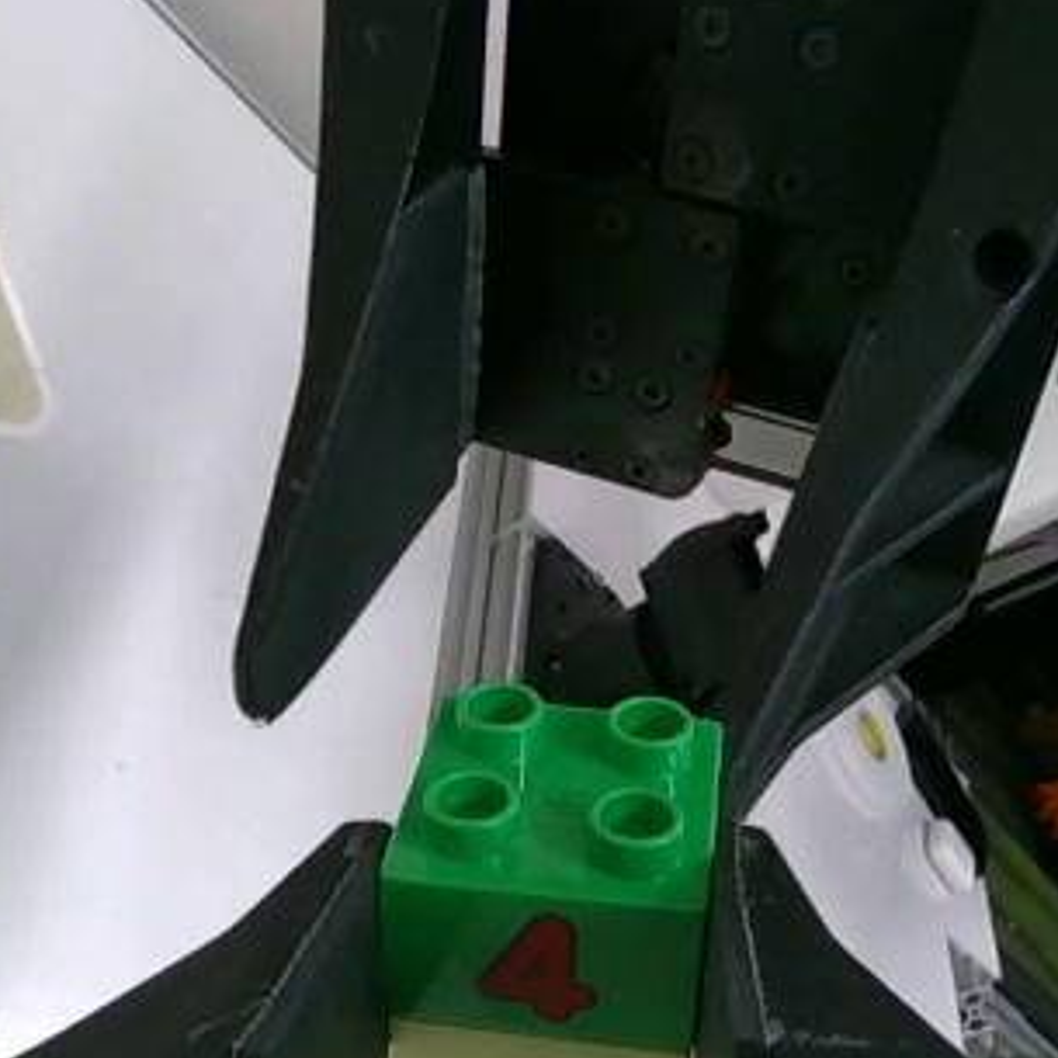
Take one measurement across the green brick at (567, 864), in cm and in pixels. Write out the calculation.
True size ≈ 3.0 cm
Edge pixels: (392, 846), (709, 880)
Size in the image = √((709 − 392)² + (880 − 846)²) = 319 px
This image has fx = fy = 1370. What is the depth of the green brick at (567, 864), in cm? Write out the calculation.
Depth = focal length × true size / size in the image = 1370 × 3.0 / 319 = 12.9 cm
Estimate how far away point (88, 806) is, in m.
0.448
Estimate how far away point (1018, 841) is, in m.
4.303
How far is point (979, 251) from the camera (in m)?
0.163
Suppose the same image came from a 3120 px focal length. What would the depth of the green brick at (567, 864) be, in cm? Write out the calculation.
Depth = focal length × true size / size in the image = 3120 × 3.0 / 319 = 29.3 cm
